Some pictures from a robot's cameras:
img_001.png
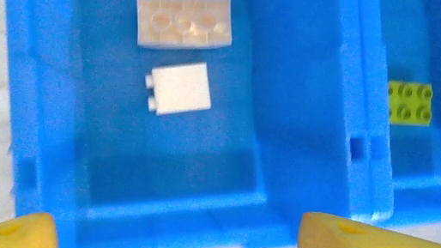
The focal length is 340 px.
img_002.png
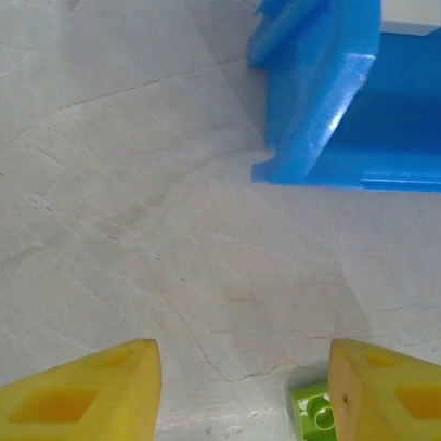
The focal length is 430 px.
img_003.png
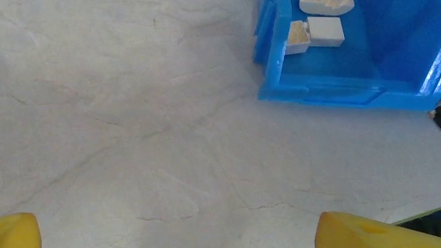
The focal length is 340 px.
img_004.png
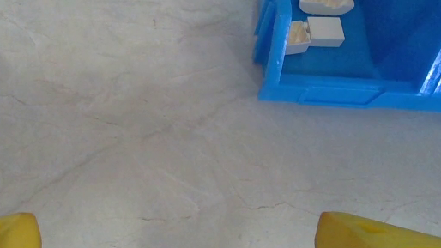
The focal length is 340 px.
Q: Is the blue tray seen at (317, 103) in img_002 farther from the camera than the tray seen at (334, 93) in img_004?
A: No
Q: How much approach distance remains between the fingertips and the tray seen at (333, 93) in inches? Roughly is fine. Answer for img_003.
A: 9
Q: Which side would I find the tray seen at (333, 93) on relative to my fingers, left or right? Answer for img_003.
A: right
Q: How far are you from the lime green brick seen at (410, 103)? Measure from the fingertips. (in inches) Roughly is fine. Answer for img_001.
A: 9
